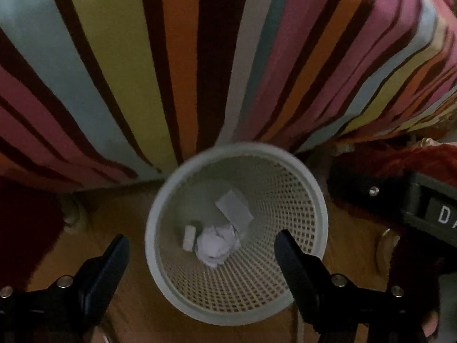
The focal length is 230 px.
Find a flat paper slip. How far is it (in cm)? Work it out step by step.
Pixel: (234, 208)
Endpoints: (227, 219), (245, 204)
Size in the image = √((245 − 227)² + (219 − 204)²) = 23 px
Real size ≈ 4.9 cm
Depth = focal length × real size / size in the image = 230 × 4.9 / 23 = 49.0 cm
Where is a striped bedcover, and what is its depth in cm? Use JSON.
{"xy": [165, 52], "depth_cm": 11.2}
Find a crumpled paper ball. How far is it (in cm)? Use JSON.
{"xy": [218, 242], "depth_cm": 40.5}
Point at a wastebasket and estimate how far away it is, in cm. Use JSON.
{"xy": [289, 199], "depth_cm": 35.4}
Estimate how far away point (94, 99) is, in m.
0.132
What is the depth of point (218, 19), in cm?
9.6
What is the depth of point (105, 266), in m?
0.085
